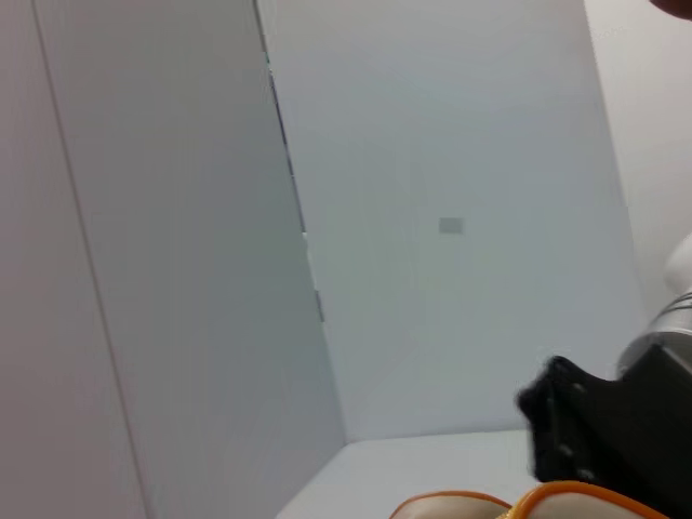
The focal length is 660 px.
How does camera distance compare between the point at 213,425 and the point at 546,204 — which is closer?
the point at 213,425

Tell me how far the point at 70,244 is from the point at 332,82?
18.06 inches

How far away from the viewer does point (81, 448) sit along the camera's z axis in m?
0.484

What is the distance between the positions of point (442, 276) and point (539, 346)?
0.471 feet

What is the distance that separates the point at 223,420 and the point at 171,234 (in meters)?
0.189

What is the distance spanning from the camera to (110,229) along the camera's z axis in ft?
1.829

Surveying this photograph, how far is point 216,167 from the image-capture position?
729 mm

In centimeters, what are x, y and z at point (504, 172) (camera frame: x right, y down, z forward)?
(20.0, -10.9, 79.7)

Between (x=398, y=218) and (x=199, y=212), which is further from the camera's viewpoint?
(x=398, y=218)

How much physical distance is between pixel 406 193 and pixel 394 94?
0.409ft

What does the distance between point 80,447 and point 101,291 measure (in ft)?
0.400

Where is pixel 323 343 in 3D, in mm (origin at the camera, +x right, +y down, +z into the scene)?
(-20, 110, 893)

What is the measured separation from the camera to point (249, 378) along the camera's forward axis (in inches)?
27.85

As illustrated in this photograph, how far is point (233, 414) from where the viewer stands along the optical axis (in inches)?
26.27

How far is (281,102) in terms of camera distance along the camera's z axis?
2.922 feet

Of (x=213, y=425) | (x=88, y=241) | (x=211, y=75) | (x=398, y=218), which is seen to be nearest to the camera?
(x=88, y=241)

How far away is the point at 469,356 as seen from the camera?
32.87 inches

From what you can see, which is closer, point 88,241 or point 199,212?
point 88,241

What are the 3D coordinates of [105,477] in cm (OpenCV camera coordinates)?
(-17.5, 16.1, 49.9)

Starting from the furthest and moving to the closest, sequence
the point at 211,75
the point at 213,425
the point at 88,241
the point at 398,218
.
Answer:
the point at 398,218
the point at 211,75
the point at 213,425
the point at 88,241

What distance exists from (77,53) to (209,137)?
7.33 inches

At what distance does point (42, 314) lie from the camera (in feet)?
1.563

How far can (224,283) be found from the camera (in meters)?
0.698
